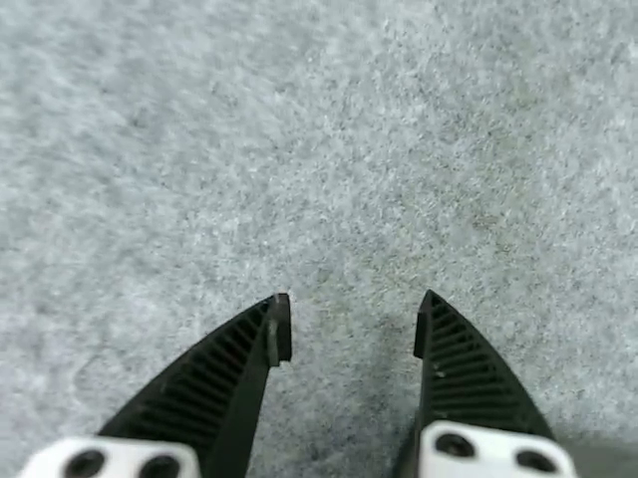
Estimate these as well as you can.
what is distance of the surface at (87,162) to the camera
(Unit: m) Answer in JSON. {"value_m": 0.135}
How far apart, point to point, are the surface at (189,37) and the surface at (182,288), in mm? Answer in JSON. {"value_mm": 76}
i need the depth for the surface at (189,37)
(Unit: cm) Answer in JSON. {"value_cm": 13.1}
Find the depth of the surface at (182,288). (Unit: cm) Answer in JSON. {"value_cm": 14.6}
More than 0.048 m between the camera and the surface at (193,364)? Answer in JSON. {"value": true}
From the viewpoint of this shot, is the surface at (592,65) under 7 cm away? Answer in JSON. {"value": false}
